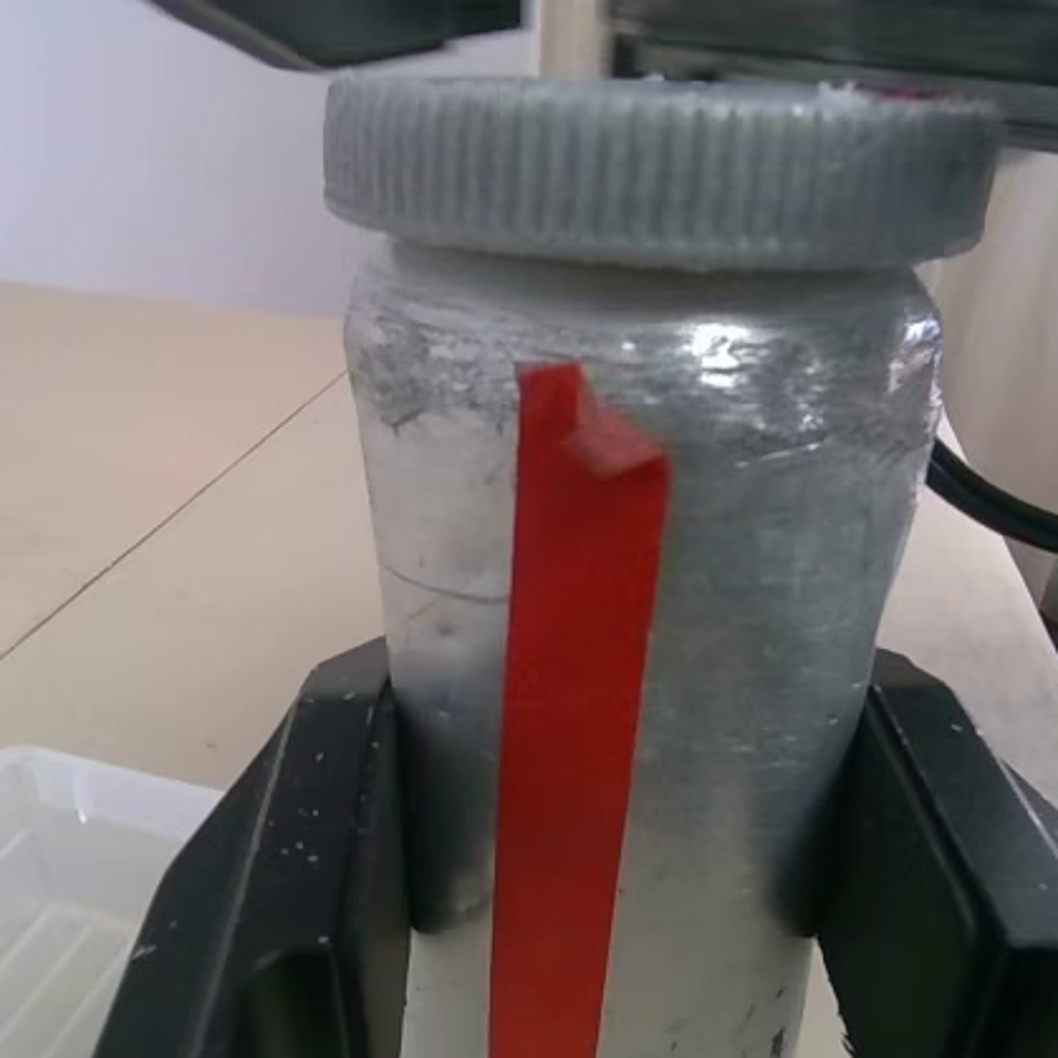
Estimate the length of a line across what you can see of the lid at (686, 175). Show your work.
Actual size ~ 4.3 cm
Opposite edges: (325, 162), (989, 187)
Apparent size = sqrt((989 - 325)**2 + (187 - 162)**2) = 664 px
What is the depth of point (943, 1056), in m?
0.07
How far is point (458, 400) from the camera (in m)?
0.06
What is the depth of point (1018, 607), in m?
0.41
